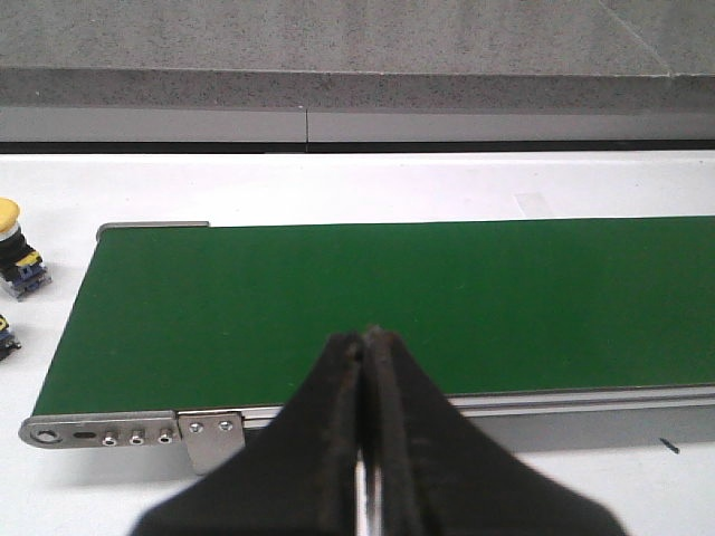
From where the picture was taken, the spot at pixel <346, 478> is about 0.07 m away.
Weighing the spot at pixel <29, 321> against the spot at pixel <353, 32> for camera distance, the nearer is the spot at pixel <29, 321>.
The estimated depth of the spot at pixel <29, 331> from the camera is 0.41 m.
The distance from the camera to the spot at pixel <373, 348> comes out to 0.10 m.
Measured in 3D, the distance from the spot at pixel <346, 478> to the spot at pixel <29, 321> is 0.43 m.
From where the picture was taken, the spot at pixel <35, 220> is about 0.50 m away.
